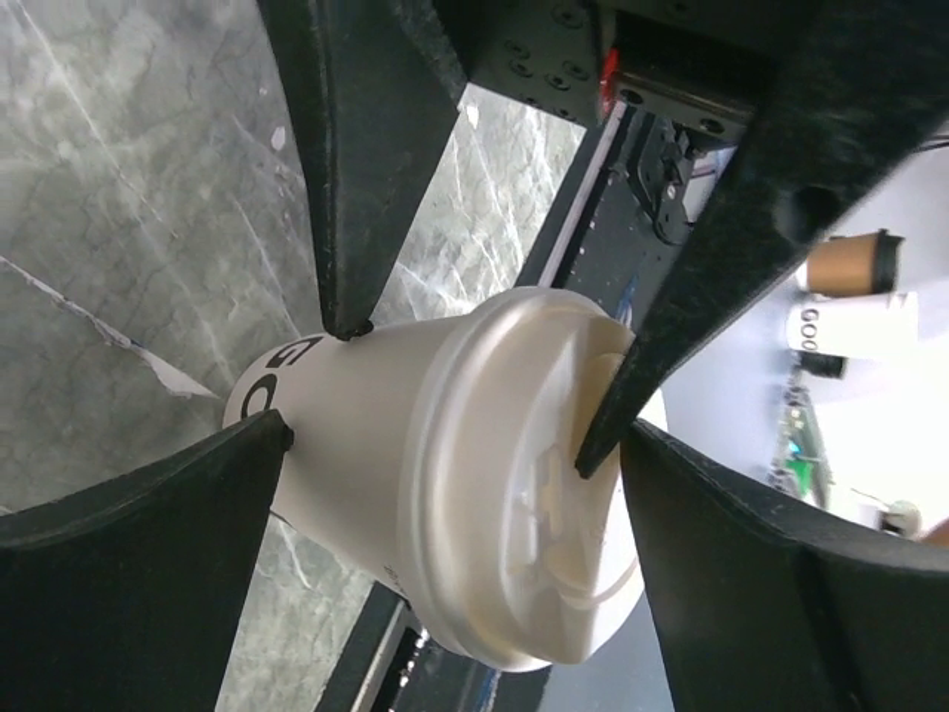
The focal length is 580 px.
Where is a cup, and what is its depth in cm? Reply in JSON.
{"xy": [862, 327], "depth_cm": 70.0}
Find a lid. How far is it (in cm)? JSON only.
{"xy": [525, 582], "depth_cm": 11.4}
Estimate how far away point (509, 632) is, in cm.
11.4
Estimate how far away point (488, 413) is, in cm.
11.3
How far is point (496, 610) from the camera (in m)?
0.111
